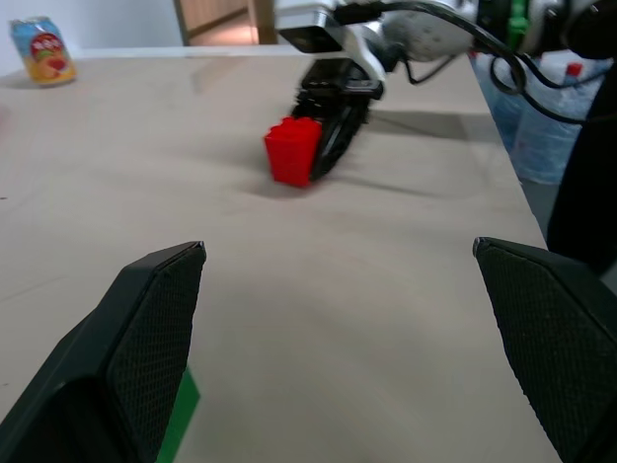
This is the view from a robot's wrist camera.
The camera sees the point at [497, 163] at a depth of 327 millimetres.
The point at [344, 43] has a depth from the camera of 302 millimetres.
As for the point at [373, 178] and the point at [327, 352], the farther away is the point at [373, 178].
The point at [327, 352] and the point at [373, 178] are 173 millimetres apart.
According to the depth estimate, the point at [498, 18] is 312 millimetres from the camera.
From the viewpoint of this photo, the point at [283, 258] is 243 millimetres away.
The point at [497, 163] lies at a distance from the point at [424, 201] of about 94 millimetres.
